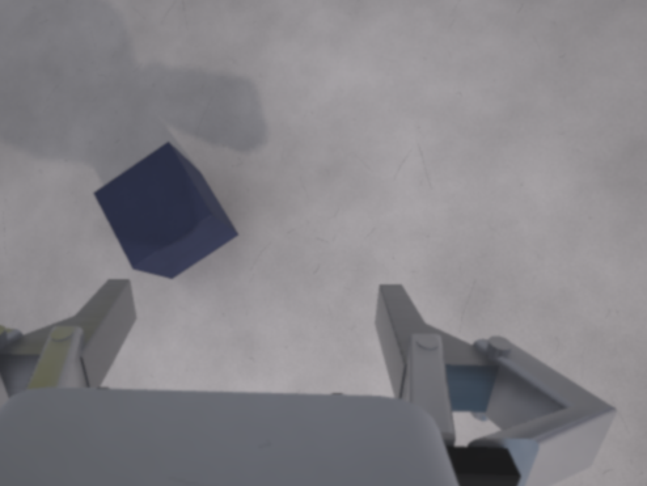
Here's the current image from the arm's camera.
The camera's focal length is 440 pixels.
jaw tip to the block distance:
7.0 centimeters
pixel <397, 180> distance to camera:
19.9 centimeters
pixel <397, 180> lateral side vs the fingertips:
Right
